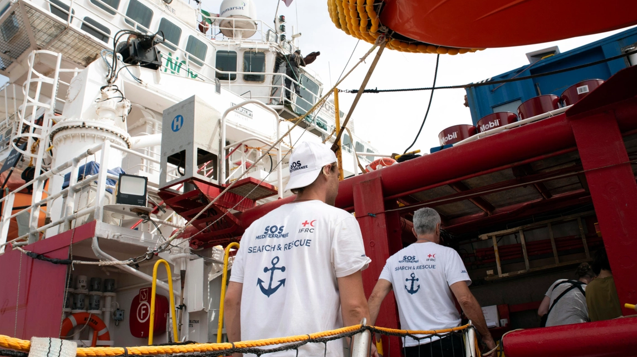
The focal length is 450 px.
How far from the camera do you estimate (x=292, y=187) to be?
2016mm

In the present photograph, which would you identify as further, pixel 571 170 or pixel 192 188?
pixel 192 188

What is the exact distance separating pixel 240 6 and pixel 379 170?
57.3 feet

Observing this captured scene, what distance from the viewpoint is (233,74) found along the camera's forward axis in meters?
17.4

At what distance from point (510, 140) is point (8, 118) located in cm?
1661

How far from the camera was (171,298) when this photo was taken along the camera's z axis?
473cm

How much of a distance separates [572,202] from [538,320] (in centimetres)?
169

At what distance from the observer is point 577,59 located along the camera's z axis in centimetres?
684

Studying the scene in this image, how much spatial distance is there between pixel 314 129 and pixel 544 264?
1241 centimetres

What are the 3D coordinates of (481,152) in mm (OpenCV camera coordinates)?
(1570, -253, 4351)

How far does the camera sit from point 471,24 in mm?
3705

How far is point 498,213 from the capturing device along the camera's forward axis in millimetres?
6452

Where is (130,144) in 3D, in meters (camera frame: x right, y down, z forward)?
(-3.65, -0.65, 8.82)

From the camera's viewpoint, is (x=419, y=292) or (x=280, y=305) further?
(x=419, y=292)

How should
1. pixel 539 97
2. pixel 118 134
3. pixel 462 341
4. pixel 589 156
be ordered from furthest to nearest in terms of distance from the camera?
pixel 118 134 → pixel 539 97 → pixel 589 156 → pixel 462 341

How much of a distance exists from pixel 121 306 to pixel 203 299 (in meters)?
2.09

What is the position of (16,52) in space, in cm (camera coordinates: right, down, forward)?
(-879, -367, 1331)

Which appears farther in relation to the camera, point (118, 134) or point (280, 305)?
point (118, 134)

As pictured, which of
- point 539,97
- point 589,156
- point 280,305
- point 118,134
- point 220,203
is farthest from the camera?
point 118,134

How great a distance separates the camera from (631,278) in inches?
125

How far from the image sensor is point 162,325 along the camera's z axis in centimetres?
668

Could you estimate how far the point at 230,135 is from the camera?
43.2 feet

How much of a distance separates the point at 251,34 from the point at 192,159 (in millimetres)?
15422
